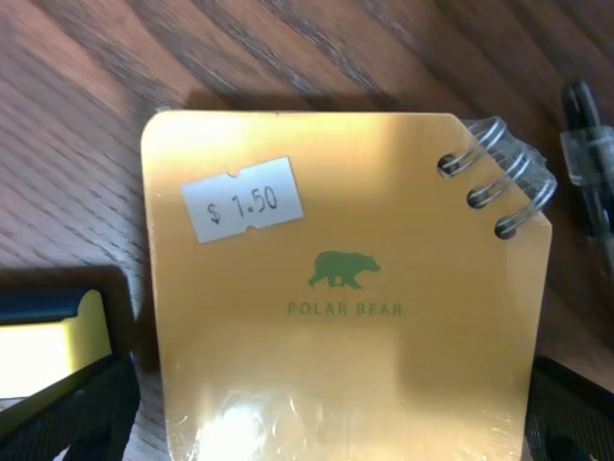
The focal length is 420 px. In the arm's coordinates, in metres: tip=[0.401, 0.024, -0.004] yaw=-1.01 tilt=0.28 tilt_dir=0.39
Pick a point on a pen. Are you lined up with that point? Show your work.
Pen: at (601, 168)
Going straight down, the gripper lands at: (321, 377)
Error right in the picture ≈ 0.056 m
Error up in the picture ≈ 0.048 m
Picture right, in the arm's axes = (cos(yaw), sin(yaw)) = (cos(-1.01), sin(-1.01)) = (0.532, -0.847)
Picture up, in the arm's axes = (-sin(yaw), cos(yaw)) = (0.847, 0.532)
Move = error right × picture right + error up × picture up = 0.056 × (0.532, -0.847) + 0.048 × (0.847, 0.532) = (0.070, -0.022) m
Goal = tip + move = (0.401, 0.024) + (0.070, -0.022) = (0.471, 0.002) m
Length of the move = √(0.070² + (-0.022)²) = 0.073 m
Lined up (within 0.02 m)? 0.073 ≥ 0.02, so no
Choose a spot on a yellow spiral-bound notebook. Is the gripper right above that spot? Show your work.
Yellow spiral-bound notebook: at (349, 295)
Going straight down, the gripper lands at: (321, 377)
Error right in the picture ≈ 0.004 m
Error up in the picture ≈ 0.022 m
Picture right, in the arm's axes = (cos(yaw), sin(yaw)) = (cos(-1.01), sin(-1.01)) = (0.532, -0.847)
Picture up, in the arm's axes = (-sin(yaw), cos(yaw)) = (0.847, 0.532)
Move = error right × picture right + error up × picture up = 0.004 × (0.532, -0.847) + 0.022 × (0.847, 0.532) = (0.021, 0.008) m
Goal = tip + move = (0.401, 0.024) + (0.021, 0.008) = (0.422, 0.032) m
Length of the move = √(0.021² + 0.008²) = 0.022 m
Lined up (within 0.02 m)? 0.022 ≥ 0.02, so no
